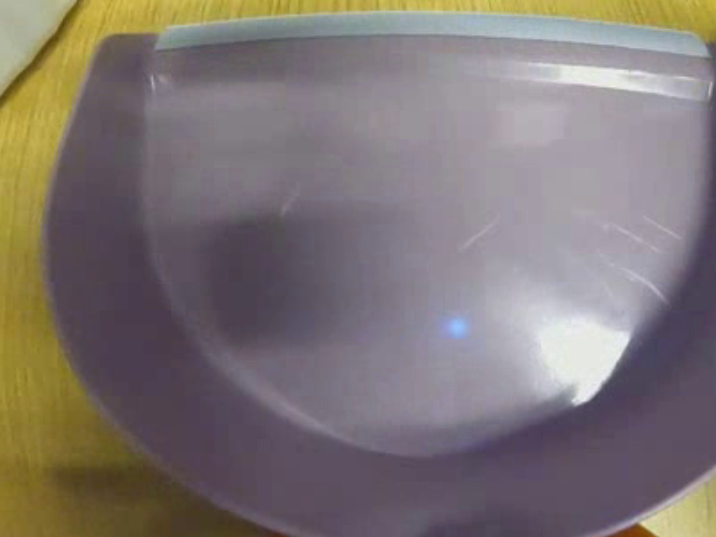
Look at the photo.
1. From the viewpoint of this shot, is pixel x=175, y=298 under 13 inches away?
Yes
2. Length of the straight line joining the dustpan located at x=431, y=288 and pixel x=175, y=298? A rough figure will do.
3 inches
3. Estimate depth: the dustpan located at x=431, y=288. A rough figure will do.
6 inches
4. Q: distance between pixel x=88, y=300 and pixel x=602, y=414? A rough figure will do.
5 inches
5. Estimate how far from the lens pixel x=509, y=243 is. A rough figure will do.
6 inches
